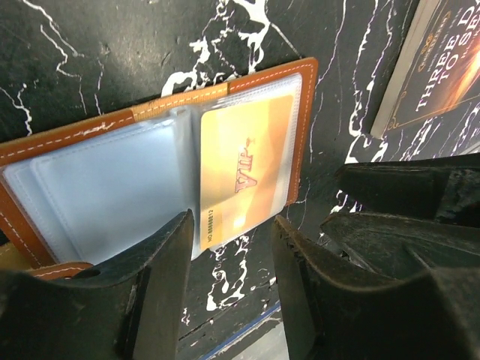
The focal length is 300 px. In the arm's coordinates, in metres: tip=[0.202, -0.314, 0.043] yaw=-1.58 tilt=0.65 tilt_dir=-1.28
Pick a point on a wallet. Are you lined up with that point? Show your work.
Wallet: pixel (91, 187)
Spot straight below the gripper: (217, 205)
Error right in the image ≈ -0.053 m
Error up in the image ≈ 0.036 m
Image right, in the arm's axes = (cos(yaw), sin(yaw)) = (cos(-1.58), sin(-1.58)) = (-0.009, -1.000)
Image up, in the arm's axes = (-sin(yaw), cos(yaw)) = (1.000, -0.009)
Move = error right × image right + error up × image up = -0.053 × (-0.009, -1.000) + 0.036 × (1.000, -0.009) = (0.036, 0.053) m
Goal = tip + move = (0.202, -0.314) + (0.036, 0.053) = (0.238, -0.261) m
Distance to move = √(0.036² + 0.053²) = 0.064 m
Lined up (within 0.02 m)? 0.064 ≥ 0.02, so no
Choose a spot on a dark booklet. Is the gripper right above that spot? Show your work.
Dark booklet: pixel (433, 79)
Spot straight below the gripper: (217, 205)
Error right in the image ≈ 0.211 m
Error up in the image ≈ 0.024 m
Image right, in the arm's axes = (cos(yaw), sin(yaw)) = (cos(-1.58), sin(-1.58)) = (-0.009, -1.000)
Image up, in the arm's axes = (-sin(yaw), cos(yaw)) = (1.000, -0.009)
Move = error right × image right + error up × image up = 0.211 × (-0.009, -1.000) + 0.024 × (1.000, -0.009) = (0.022, -0.211) m
Goal = tip + move = (0.202, -0.314) + (0.022, -0.211) = (0.224, -0.525) m
Distance to move = √(0.022² + (-0.211)²) = 0.212 m
Lined up (within 0.02 m)? 0.212 ≥ 0.02, so no
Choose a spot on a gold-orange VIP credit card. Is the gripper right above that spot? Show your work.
Gold-orange VIP credit card: pixel (244, 142)
Spot straight below the gripper: (217, 205)
Error right in the image ≈ 0.018 m
Error up in the image ≈ 0.032 m
Image right, in the arm's axes = (cos(yaw), sin(yaw)) = (cos(-1.58), sin(-1.58)) = (-0.009, -1.000)
Image up, in the arm's axes = (-sin(yaw), cos(yaw)) = (1.000, -0.009)
Move = error right × image right + error up × image up = 0.018 × (-0.009, -1.000) + 0.032 × (1.000, -0.009) = (0.032, -0.018) m
Goal = tip + move = (0.202, -0.314) + (0.032, -0.018) = (0.234, -0.332) m
Distance to move = √(0.032² + (-0.018)²) = 0.037 m
Lined up (within 0.02 m)? 0.037 ≥ 0.02, so no
